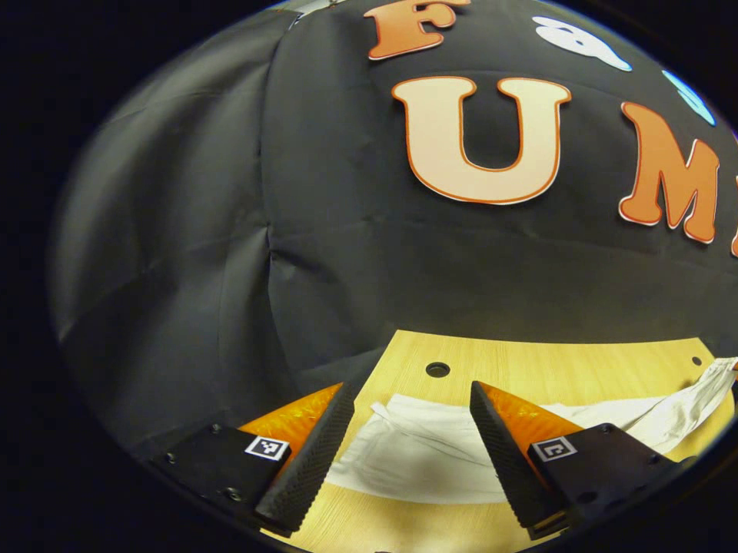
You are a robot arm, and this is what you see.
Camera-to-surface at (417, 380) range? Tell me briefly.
It's roughly 0.479 meters from the lens.
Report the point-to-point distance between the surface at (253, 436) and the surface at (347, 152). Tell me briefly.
roughly 0.447 meters
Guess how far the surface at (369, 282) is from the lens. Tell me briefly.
0.492 meters from the camera.
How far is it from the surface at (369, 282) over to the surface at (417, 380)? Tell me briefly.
It comes to 0.262 meters.
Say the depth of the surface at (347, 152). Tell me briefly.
It's 0.385 meters away.
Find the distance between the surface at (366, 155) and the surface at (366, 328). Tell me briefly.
Around 0.410 meters.
